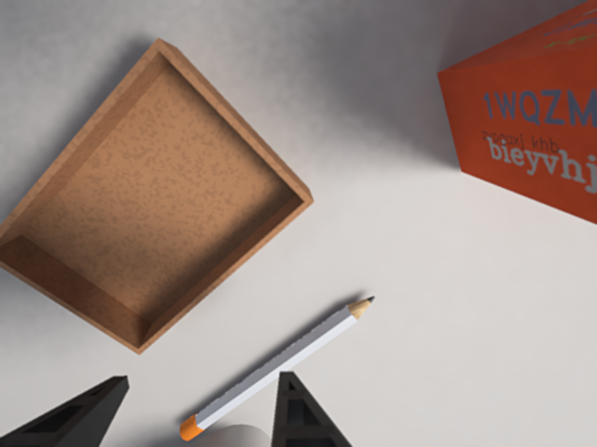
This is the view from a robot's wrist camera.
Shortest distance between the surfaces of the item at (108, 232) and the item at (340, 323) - 5.1 centimetres
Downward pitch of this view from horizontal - 68°
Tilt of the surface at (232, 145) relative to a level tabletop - 0°
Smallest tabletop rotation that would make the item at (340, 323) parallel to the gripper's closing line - 39°
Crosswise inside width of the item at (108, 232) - 6.2 centimetres
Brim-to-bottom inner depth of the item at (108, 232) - 1.6 centimetres
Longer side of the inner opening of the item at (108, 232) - 9.3 centimetres
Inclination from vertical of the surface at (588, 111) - 0°
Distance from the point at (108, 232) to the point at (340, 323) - 10.5 centimetres
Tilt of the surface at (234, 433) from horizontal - 90°
